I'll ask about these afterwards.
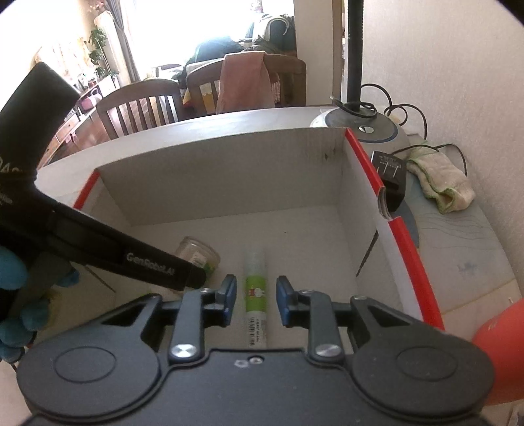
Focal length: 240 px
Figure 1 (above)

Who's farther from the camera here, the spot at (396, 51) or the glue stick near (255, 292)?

spot at (396, 51)

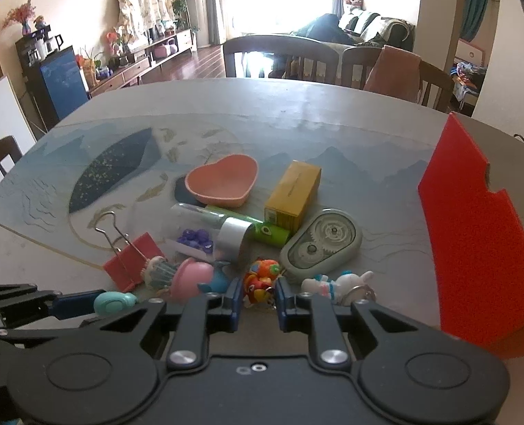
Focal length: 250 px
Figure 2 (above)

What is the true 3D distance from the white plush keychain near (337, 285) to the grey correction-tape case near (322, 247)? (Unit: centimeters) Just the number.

3.7

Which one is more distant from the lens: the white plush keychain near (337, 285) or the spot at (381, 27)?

spot at (381, 27)

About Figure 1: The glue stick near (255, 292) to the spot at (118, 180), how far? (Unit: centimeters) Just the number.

19.2

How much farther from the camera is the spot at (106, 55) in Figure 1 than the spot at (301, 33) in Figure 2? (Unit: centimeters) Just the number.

122.6

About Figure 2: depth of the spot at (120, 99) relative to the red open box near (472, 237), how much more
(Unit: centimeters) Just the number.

35.2

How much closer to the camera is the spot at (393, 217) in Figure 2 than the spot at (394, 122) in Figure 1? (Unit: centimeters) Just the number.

11.4

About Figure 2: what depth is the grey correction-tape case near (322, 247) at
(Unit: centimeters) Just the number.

20.1

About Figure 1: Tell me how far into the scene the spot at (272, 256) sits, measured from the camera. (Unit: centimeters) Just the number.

25.3

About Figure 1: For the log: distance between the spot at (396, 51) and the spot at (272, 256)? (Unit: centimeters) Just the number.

60.6

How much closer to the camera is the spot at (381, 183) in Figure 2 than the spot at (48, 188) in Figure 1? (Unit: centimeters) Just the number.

16.0

